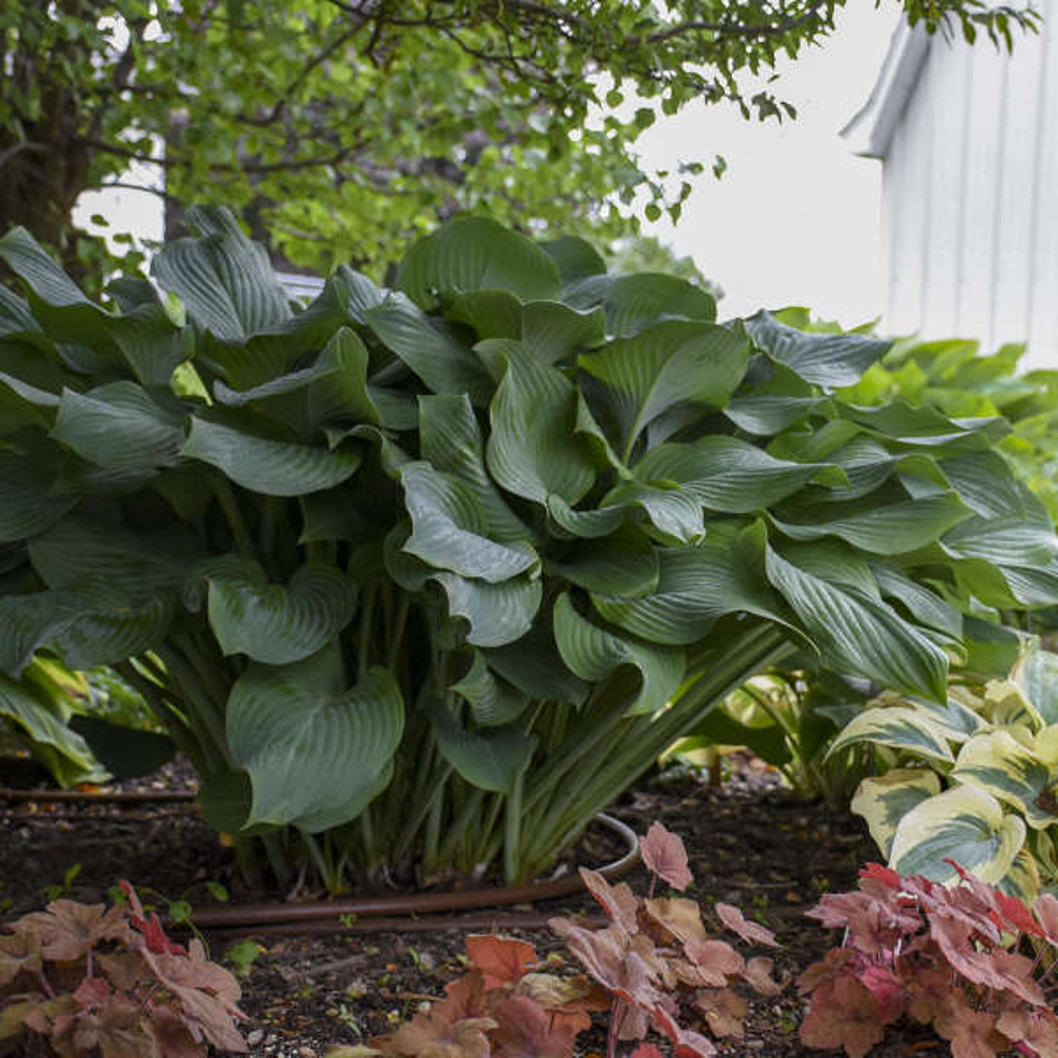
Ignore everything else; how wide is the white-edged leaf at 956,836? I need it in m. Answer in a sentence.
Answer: Edge to edge, the white-edged leaf at 956,836 spans 0.12 m.
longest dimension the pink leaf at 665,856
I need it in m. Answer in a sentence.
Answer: Along its longest axis, the pink leaf at 665,856 measures 0.09 m.
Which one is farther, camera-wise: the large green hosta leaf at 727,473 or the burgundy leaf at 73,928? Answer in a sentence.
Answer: Ranking the large green hosta leaf at 727,473 and the burgundy leaf at 73,928 by depth, the farther comes out as the large green hosta leaf.
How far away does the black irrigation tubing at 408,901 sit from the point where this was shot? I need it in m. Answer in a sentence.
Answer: From the lens, the black irrigation tubing at 408,901 is about 2.37 m away.
